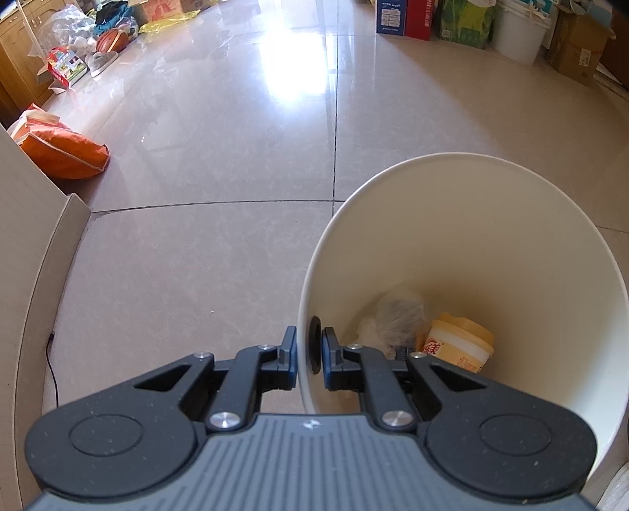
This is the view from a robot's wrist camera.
lens-to-pixel (340, 171) distance: 529 millimeters
distance camera to pixel (105, 173): 605 millimeters
pixel (436, 228) compared to pixel (166, 212), nearer: pixel (436, 228)
viewer distance to pixel (465, 407): 61 millimeters
depth to pixel (198, 180): 550 millimeters
est. distance pixel (105, 173) to pixel (465, 407): 846 millimeters
pixel (166, 212) / pixel (436, 228) distance: 496 millimeters
pixel (429, 107) camera depth: 608 millimeters
